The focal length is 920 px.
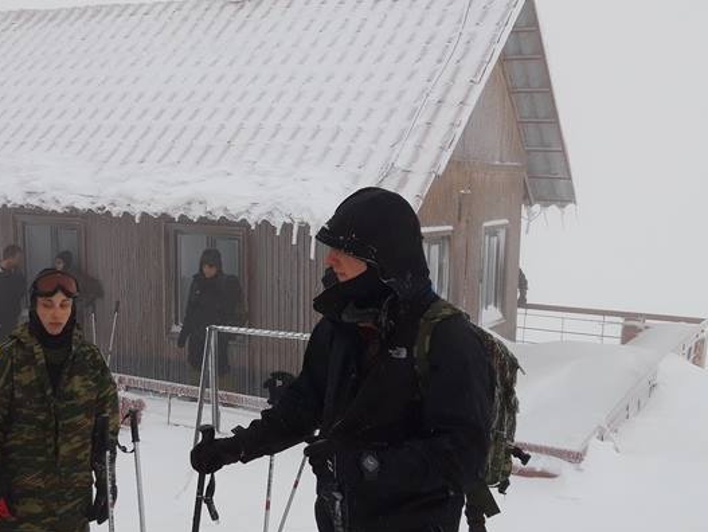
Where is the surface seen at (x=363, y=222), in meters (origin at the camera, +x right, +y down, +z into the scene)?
(0.03, -0.15, 3.25)

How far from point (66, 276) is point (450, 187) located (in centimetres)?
866

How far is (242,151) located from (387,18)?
333 centimetres

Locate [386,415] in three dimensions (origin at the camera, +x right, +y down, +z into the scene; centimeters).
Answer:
(11, 52, 321)

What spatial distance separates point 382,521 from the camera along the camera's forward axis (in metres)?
3.18

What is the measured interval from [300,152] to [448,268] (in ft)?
10.2

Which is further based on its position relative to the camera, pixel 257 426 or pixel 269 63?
pixel 269 63

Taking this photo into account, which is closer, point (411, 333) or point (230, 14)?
point (411, 333)

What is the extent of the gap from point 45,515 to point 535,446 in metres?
5.46

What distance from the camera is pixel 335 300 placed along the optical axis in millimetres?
3326

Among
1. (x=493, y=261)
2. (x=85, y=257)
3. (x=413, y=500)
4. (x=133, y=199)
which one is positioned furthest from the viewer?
(x=493, y=261)

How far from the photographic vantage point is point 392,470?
304 cm

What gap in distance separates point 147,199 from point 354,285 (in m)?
7.40

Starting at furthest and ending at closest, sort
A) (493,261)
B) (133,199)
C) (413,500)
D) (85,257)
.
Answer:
(493,261)
(85,257)
(133,199)
(413,500)

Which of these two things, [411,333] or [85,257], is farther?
[85,257]

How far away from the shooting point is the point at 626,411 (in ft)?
38.3

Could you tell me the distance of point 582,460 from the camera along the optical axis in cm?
880

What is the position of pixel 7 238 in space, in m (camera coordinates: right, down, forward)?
(-4.89, -0.40, 12.63)

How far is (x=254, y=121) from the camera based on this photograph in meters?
11.5

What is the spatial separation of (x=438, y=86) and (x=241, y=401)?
4.30 metres

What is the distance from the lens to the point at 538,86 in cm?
1466

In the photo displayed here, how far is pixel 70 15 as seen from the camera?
15.4m

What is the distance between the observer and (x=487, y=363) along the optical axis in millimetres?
3216
